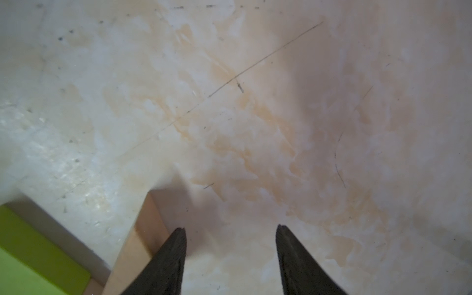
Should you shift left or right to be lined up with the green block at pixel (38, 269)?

Left

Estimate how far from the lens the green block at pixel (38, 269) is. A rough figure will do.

Around 3 inches

